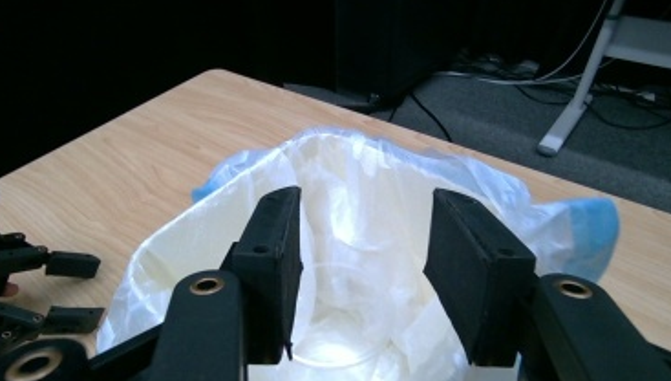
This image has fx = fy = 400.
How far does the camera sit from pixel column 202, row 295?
6.6 cm
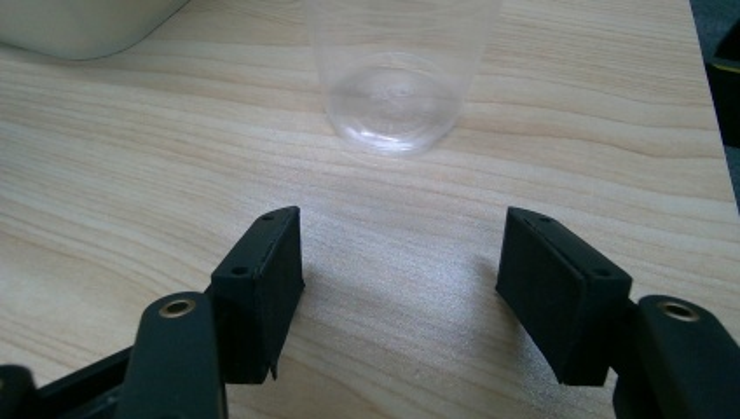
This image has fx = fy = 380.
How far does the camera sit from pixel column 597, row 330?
6.5 cm
